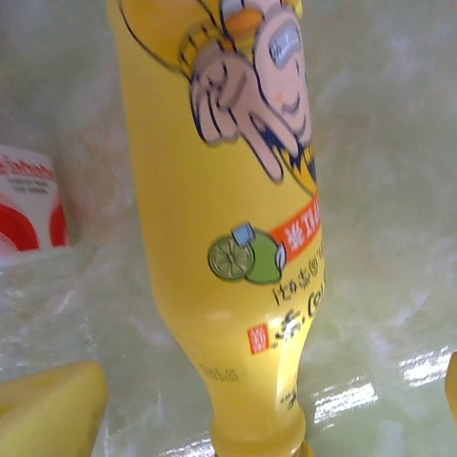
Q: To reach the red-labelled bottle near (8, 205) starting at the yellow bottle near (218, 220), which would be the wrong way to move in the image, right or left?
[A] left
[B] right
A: B
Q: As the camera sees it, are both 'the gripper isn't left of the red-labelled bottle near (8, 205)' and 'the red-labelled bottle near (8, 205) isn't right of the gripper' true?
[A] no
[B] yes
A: B
